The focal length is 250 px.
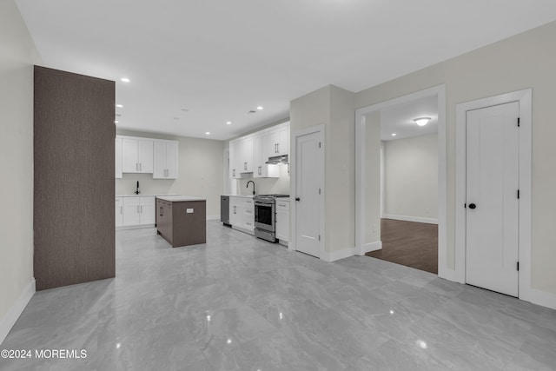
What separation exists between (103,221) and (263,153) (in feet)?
11.9

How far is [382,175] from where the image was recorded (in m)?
8.78

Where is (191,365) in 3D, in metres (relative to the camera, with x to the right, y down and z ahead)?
(-0.55, 1.15, 1.59)

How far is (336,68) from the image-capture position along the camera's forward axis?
3.34 meters

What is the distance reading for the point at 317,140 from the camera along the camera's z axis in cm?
409

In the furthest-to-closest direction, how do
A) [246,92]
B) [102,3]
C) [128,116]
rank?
[128,116] > [246,92] > [102,3]

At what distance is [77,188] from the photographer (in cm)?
290

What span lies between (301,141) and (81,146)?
3146mm

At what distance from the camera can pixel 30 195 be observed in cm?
257

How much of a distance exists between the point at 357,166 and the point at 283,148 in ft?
5.54

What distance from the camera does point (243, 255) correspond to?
13.6 feet

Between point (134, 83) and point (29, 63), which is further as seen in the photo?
point (134, 83)

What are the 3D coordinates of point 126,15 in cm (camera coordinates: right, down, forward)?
(-142, -160, 232)

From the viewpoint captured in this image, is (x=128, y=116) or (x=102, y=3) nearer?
(x=102, y=3)

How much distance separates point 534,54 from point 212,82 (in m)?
3.85

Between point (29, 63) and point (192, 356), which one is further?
point (29, 63)

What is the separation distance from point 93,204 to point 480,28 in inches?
183

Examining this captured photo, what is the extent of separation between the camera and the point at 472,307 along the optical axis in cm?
238

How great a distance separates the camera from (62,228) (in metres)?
2.81

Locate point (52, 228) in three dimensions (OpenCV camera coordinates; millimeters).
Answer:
(-2513, 475, 2764)

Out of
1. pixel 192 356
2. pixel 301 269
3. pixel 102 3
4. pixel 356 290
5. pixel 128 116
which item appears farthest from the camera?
pixel 128 116

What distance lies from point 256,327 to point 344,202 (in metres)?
2.55

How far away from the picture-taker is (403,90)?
11.6 ft
